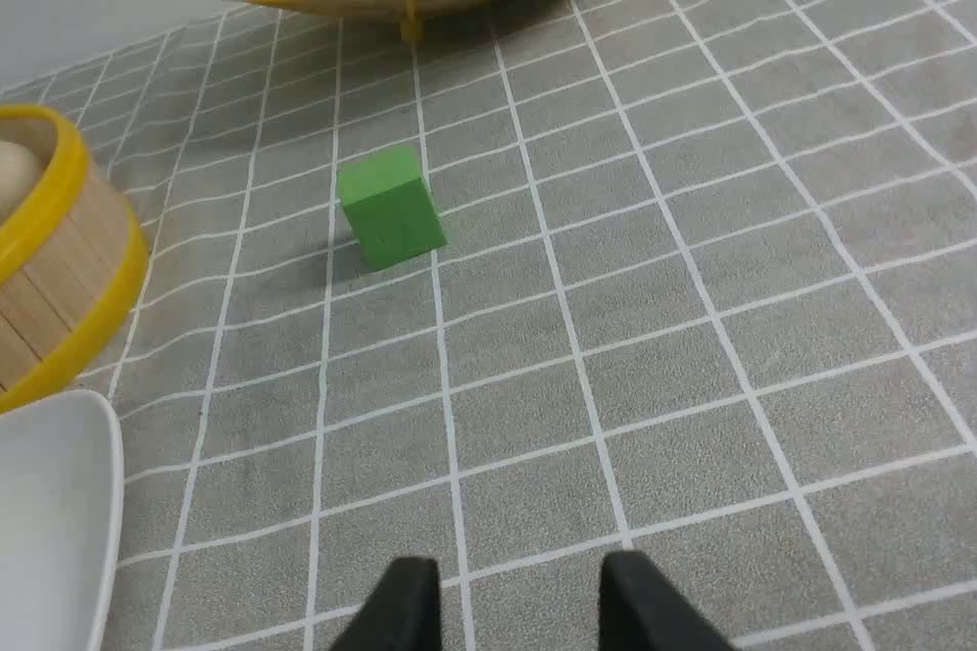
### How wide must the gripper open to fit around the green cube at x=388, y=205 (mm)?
34 mm

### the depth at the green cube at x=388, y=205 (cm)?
37.6 cm

